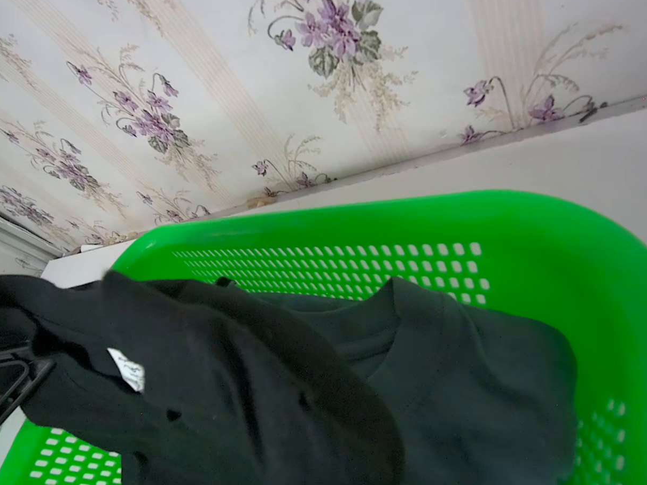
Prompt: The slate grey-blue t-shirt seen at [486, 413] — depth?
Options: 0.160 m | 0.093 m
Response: 0.160 m

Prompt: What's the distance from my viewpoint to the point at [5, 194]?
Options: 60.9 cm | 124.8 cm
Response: 60.9 cm

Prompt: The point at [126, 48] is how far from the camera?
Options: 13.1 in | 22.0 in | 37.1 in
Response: 13.1 in

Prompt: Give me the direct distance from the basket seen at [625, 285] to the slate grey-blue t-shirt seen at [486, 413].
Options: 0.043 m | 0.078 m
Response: 0.078 m

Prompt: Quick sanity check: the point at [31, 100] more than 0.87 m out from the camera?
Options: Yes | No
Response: No

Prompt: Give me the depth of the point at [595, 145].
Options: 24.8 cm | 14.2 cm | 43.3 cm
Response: 24.8 cm

